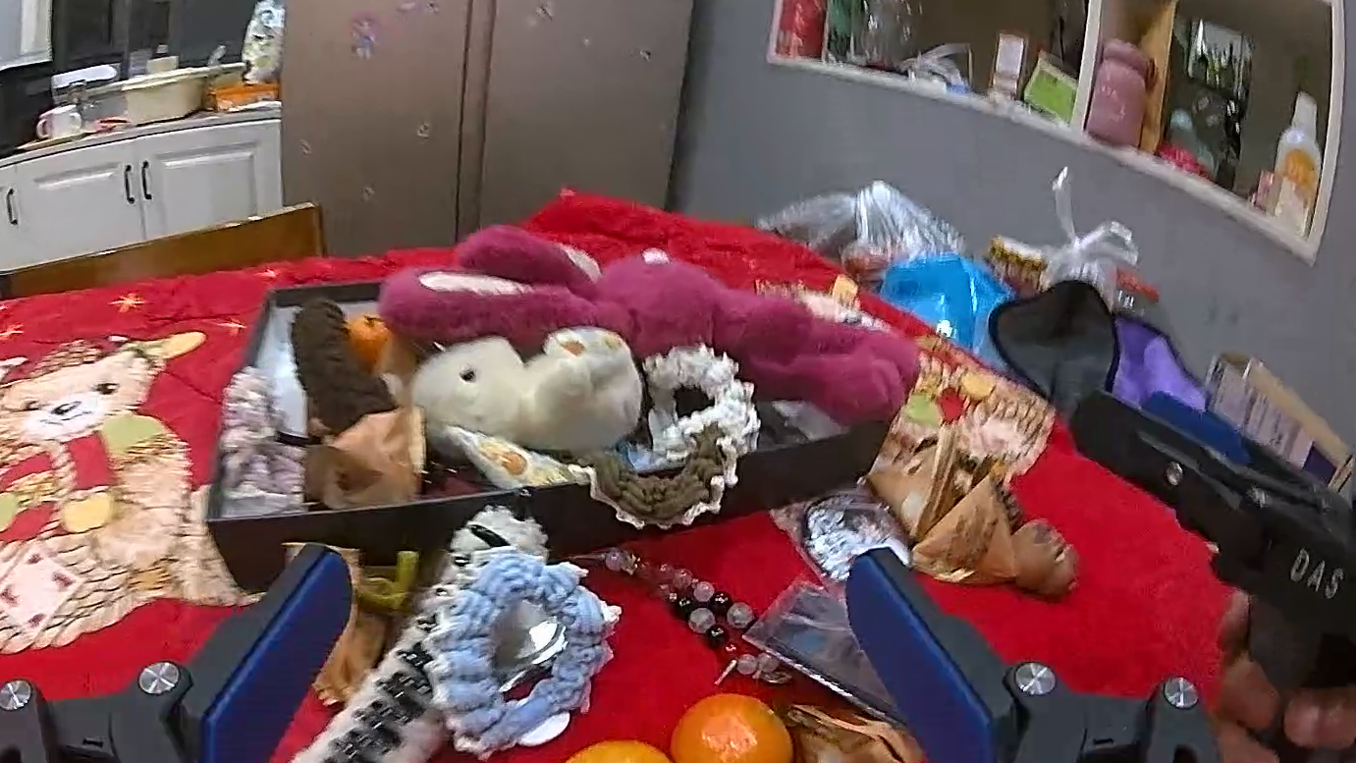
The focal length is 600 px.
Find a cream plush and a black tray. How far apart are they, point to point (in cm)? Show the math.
Cream plush: pixel (531, 385), depth ≈ 25.7 cm
Black tray: pixel (576, 530), depth ≈ 23.6 cm
Difference across the image ≈ 6.1 cm
Depth difference = 25.7 - 23.6 = 2.1 cm
Straight-line distance = sqrt(difference across the image^2 + depth difference^2) = sqrt(6.1^2 + 2.1^2) = 6.5 cm
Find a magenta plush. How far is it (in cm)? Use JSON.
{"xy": [659, 301], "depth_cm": 29.1}
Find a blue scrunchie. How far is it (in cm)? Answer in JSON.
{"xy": [526, 650], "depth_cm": 19.7}
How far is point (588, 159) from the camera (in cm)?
132.0
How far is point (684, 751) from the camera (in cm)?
14.8
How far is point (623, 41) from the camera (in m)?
1.201
